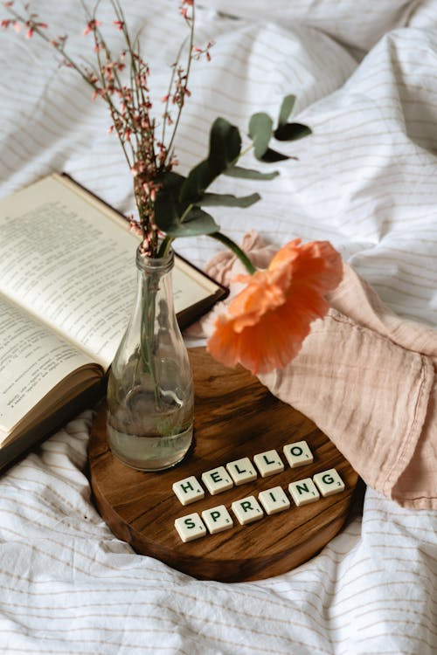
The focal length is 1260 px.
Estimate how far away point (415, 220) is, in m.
1.30
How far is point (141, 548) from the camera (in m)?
1.01
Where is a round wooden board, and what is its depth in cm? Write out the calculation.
Position in the image: (217, 445)
Edges: (93, 490), (356, 477)
Apparent span = sqrt((356 - 93)^2 + (490 - 477)^2) = 263 px
Actual span: about 21.5 cm
Distance = focal length * actual span / apparent span = 1260 * 21.5 / 263 = 103.0 cm
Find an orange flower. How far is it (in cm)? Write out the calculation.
Position in the image: (277, 307)
Edges: (226, 365), (331, 246)
Apparent span = sqrt((331 - 226)^2 + (365 - 246)^2) = 159 px
Actual span: about 10.2 cm
Distance = focal length * actual span / apparent span = 1260 * 10.2 / 159 = 80.8 cm
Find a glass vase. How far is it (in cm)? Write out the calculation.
Position in the image: (150, 377)
Edges: (149, 470), (156, 258)
Apparent span = sqrt((156 - 149)^2 + (470 - 258)^2) = 212 px
Actual span: about 17.0 cm
Distance = focal length * actual span / apparent span = 1260 * 17.0 / 212 = 101.0 cm
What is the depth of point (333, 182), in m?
1.33
